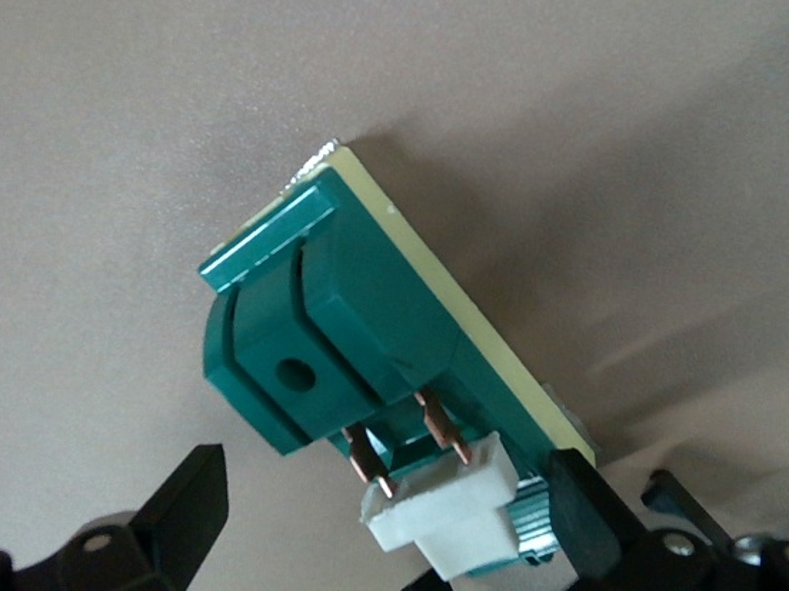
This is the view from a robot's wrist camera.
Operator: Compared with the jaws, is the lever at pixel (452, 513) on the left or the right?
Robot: Confirmed: right.
